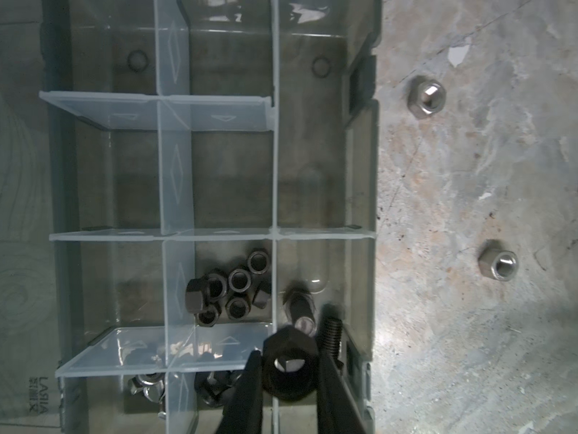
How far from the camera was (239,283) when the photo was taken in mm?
189

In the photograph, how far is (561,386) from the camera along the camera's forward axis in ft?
0.722

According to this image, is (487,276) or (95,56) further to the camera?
(487,276)

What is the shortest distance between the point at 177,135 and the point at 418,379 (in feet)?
0.873

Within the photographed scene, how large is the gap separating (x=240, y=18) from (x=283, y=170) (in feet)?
0.356

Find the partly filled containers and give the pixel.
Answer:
(361, 180)

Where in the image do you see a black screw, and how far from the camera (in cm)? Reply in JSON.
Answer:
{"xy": [333, 339], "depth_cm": 18.6}

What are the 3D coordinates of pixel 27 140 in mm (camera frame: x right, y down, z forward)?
(-198, -54, 184)

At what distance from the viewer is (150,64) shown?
0.187 metres

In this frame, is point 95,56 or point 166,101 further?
point 95,56

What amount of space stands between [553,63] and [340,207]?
0.704ft

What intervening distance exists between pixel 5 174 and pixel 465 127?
36.8cm

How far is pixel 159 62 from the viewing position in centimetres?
13.5

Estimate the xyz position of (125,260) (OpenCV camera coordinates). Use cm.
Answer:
(-12.8, 3.2, 19.0)

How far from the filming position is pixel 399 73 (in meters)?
0.202

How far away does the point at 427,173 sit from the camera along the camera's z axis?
0.207 meters

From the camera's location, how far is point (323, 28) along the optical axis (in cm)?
19.2

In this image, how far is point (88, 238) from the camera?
0.442 feet

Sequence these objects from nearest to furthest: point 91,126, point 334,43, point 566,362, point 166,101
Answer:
point 166,101 → point 91,126 → point 334,43 → point 566,362
